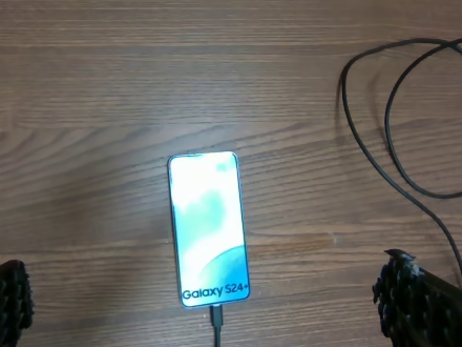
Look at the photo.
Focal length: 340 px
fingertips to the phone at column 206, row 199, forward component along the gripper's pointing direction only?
0.24 m from the fingertips.
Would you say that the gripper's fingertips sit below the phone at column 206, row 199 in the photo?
Yes.
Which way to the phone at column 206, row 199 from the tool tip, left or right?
Right for the phone at column 206, row 199.
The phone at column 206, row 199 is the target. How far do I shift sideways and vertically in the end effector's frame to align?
It's 0.01 m to the right and 0.13 m down in the gripper's frame.
